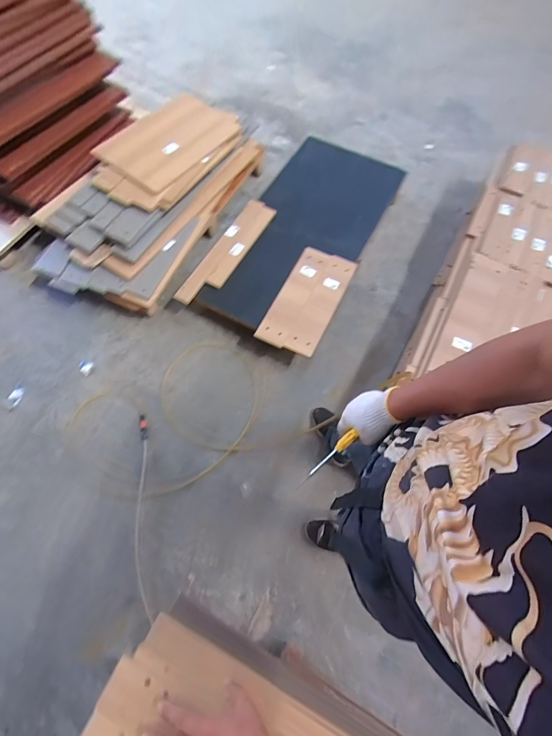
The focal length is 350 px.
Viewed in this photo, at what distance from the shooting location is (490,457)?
0.303 metres

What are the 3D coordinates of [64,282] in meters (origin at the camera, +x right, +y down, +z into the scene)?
(-0.862, -0.347, 1.427)

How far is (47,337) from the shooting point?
1491mm

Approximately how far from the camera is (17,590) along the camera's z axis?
45.98 inches

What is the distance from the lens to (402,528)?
390 millimetres

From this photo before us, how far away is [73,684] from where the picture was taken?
1064 millimetres

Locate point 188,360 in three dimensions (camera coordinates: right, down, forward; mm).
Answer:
(-379, -31, 1523)

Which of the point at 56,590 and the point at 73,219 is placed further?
the point at 73,219

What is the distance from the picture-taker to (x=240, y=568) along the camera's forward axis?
120.7 centimetres

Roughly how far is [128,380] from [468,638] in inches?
53.26

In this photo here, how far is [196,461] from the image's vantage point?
133.3 cm

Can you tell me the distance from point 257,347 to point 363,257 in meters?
0.696

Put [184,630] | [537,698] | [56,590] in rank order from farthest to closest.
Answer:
[56,590]
[184,630]
[537,698]

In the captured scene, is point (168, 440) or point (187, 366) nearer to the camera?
point (168, 440)

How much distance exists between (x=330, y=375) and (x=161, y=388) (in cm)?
71.4

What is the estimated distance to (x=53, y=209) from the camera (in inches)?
55.78

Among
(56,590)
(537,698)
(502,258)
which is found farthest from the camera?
(502,258)

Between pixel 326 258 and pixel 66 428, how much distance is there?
1266 millimetres

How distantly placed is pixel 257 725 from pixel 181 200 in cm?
158.8

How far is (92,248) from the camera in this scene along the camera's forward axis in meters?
1.397

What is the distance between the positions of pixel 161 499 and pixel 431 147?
2.250 m

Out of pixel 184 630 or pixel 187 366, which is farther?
pixel 187 366

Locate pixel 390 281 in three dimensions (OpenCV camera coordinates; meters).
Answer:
(0.555, -0.418, 1.691)
